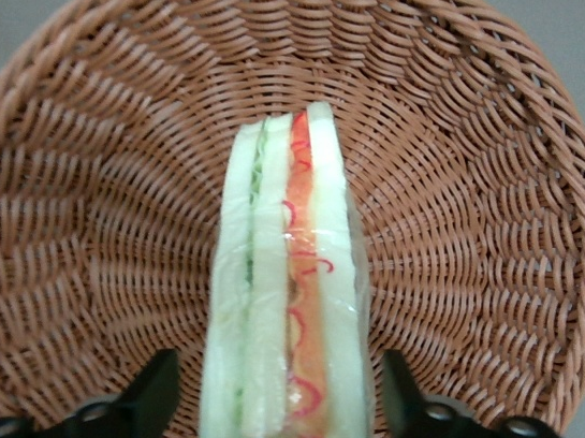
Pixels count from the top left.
which one closer to camera, the basket at 482,180 or the sandwich at 290,308?
A. the basket
B. the sandwich
Answer: B
Any idea how far the sandwich at 290,308 is from point 164,81?
A. 27.2 cm
B. 13.8 cm
C. 19.3 cm
D. 38.2 cm
Answer: B
Point 148,110 further away than point 44,62?
A. No
B. Yes
Answer: B
How far off is point 163,43 from whoever took this picture?
A. 11.7 cm
B. 4.3 cm
C. 7.1 cm
D. 19.3 cm
Answer: D
Tell me the distance between point 511,13 and the basket at 482,180.
A. 14.1 cm
B. 6.0 cm
C. 21.7 cm
D. 9.2 cm
Answer: D
